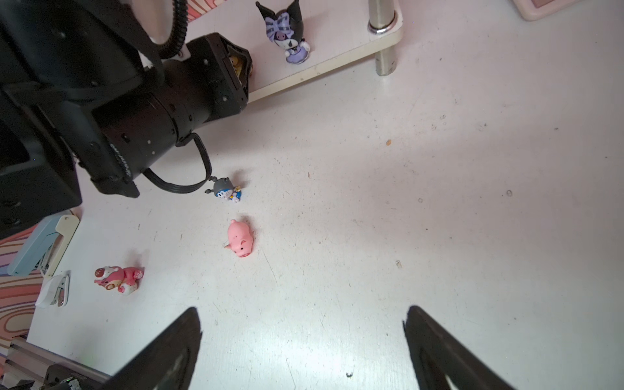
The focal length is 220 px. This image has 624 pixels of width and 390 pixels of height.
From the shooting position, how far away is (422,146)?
26.3 cm

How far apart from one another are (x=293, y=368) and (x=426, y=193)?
0.246m

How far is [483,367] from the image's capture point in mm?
62

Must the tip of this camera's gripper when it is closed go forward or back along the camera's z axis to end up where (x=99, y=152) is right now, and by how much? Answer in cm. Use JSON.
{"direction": "forward", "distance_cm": 5.6}

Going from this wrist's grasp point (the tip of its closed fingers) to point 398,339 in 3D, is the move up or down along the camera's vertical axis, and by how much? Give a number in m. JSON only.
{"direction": "down", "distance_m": 0.090}

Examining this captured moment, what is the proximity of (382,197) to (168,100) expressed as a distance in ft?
0.785

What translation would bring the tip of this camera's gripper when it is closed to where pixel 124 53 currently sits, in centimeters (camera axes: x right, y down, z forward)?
(-10.9, -13.2, 4.0)

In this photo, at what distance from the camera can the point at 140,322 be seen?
373 millimetres

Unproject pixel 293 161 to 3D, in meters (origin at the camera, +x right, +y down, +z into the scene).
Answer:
(-0.012, -0.046, 0.330)

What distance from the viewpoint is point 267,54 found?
31.0 centimetres

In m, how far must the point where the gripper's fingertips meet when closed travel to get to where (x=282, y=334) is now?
0.213

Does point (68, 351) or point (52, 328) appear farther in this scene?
point (52, 328)

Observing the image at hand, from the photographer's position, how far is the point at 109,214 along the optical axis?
48.4cm

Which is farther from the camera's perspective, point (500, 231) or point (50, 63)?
point (500, 231)

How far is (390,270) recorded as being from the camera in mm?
245

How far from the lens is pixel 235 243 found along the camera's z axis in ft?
1.000

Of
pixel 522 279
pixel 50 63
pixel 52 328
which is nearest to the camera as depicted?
pixel 50 63

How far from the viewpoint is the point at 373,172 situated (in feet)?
0.913

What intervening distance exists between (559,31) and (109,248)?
760mm

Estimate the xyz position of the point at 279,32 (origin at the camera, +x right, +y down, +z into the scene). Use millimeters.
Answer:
(-23, -165, 238)

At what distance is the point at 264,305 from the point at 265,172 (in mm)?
180

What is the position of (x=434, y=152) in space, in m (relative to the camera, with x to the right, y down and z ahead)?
(0.157, -0.046, 0.256)

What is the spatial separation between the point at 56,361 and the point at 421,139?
0.742m

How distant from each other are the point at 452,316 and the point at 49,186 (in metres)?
0.338

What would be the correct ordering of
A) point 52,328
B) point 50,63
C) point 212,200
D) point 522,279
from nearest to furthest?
1. point 50,63
2. point 522,279
3. point 212,200
4. point 52,328

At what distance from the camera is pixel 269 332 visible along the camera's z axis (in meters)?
0.281

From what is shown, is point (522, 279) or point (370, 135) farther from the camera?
point (370, 135)
